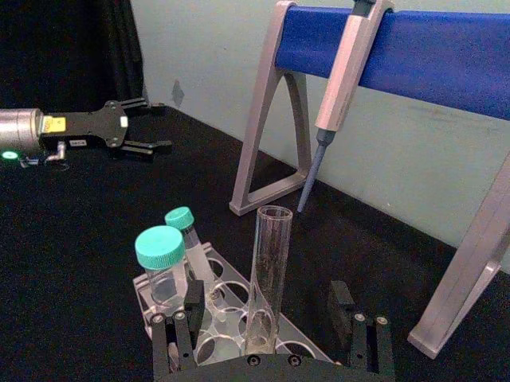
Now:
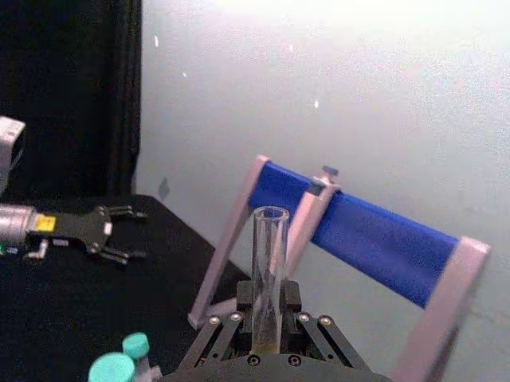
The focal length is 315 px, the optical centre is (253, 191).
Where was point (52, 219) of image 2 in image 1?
[62, 119]
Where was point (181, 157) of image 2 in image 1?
[187, 50]
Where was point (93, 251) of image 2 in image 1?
[114, 145]
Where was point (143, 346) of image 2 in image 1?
[187, 217]
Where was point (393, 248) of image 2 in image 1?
[475, 59]
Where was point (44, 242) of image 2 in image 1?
[60, 144]
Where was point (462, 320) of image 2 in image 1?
out of view
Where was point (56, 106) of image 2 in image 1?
[38, 17]
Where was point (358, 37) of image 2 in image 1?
out of view
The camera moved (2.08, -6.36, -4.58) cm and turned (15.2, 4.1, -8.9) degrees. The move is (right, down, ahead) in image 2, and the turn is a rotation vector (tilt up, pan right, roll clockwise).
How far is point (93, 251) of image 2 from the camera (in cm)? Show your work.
Same point in image 1: (114, 145)
Lens distortion: small
Corrected for the turn = (114, 145) rotated by (-15.2, -4.1, 8.9) degrees = (91, 205)
Shift in y = 205 - 251 = -46 px
Pixels from centre = 205 - 191 = 14 px
Depth = (focal length * move down - pixels from centre * move ahead) / shift = (315 * (-6.36) - 14 * (-4.58)) / (-46) = (-2003.4 - (-64.12)) / (-46) = -1939.28 / (-46) = 42.2 cm
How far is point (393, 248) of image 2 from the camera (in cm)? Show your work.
Same point in image 1: (475, 59)
Lens distortion: small
Corrected for the turn = (475, 59) rotated by (-15.2, -4.1, 8.9) degrees = (441, 183)
Shift in y = 183 - 248 = -65 px
Pixels from centre = 183 - 191 = -8 px
Depth = (focal length * move down - pixels from centre * move ahead) / shift = (315 * (-6.36) - (-8) * (-4.58)) / (-65) = (-2003.4 - 36.64) / (-65) = -2040.04 / (-65) = 31.4 cm
